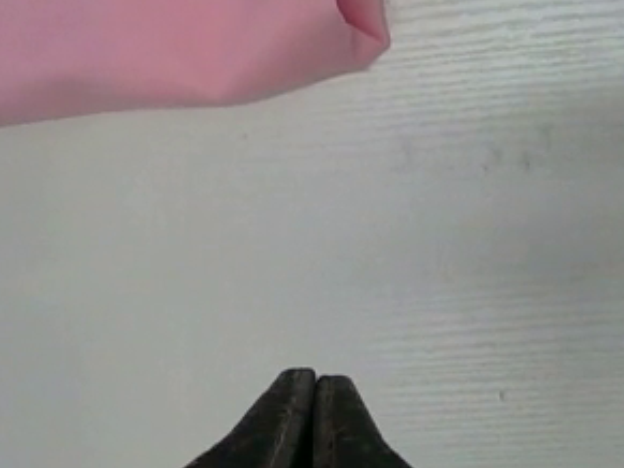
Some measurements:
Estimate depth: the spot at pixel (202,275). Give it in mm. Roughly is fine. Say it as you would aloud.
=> Three hundred seventeen millimetres.
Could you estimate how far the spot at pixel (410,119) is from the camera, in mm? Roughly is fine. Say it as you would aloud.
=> Two hundred eighty-three millimetres.
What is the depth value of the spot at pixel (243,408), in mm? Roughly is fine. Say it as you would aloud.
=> Three hundred twenty-one millimetres.
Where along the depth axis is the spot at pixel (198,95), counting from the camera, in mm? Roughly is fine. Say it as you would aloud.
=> Two hundred eighty-four millimetres.
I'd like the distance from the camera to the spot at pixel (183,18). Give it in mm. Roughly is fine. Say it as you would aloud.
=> Two hundred seventy-eight millimetres.
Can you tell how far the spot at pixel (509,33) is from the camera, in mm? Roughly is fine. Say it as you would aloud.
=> Two hundred sixty-nine millimetres.
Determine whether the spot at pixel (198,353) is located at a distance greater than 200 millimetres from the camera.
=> Yes.
